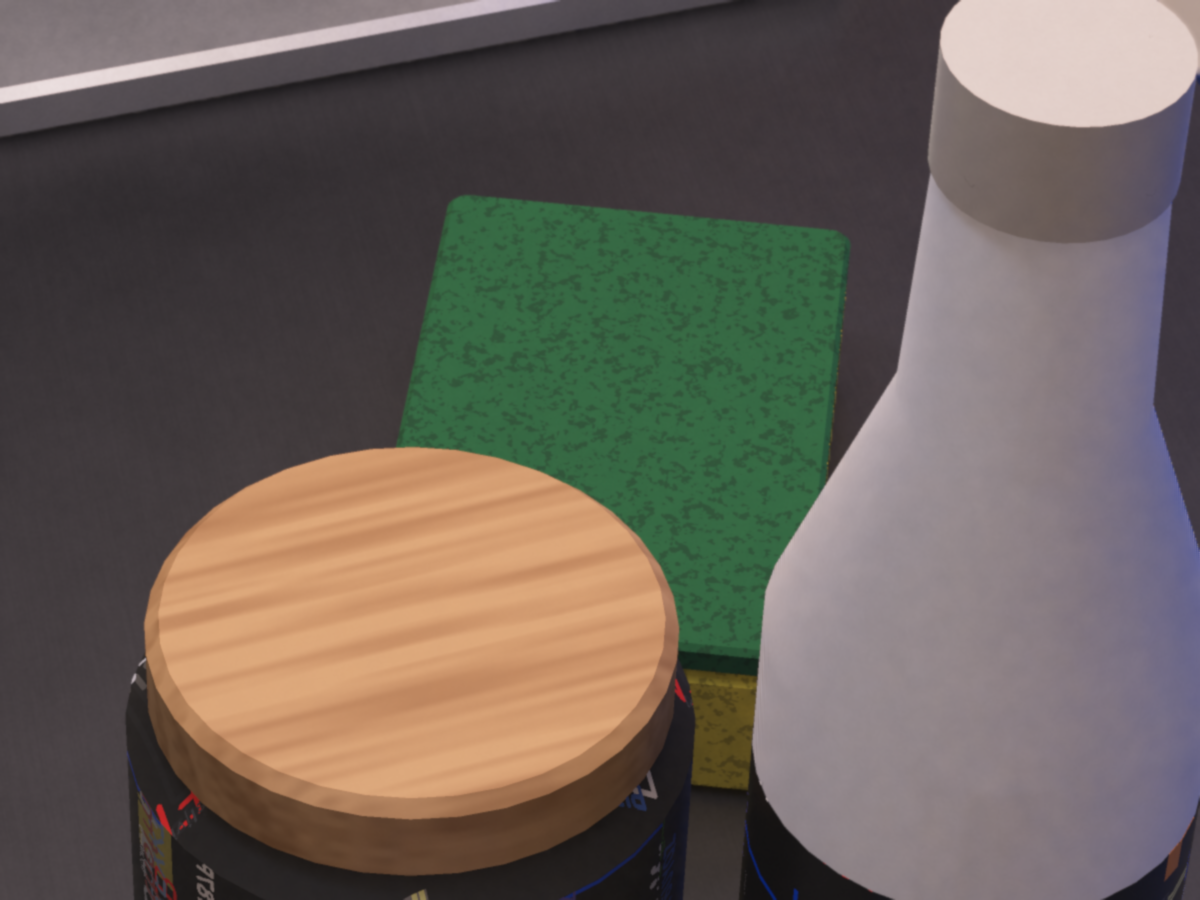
### Estimate the camera's range to the jar at [410, 694]. No need to be exact.
62 centimeters

### Pick the nearer of point [662, 550] and point [309, 730].
Point [309, 730]

### I want to know how far point [1110, 742] is from the camera. No need to be exact.
56 centimeters

### Give the depth of point [733, 800] relative to the camera. No need to be exact.
75 centimeters

### Straight-line distance, the jar at [410, 694] to point [733, 800]? No need to be exact.
14 centimeters

### If I'm looking through this camera, how far away is point [412, 439]? No need to be exact.
77 centimeters

### What's the camera's distance to point [817, 810]? No need to be exact.
58 centimeters

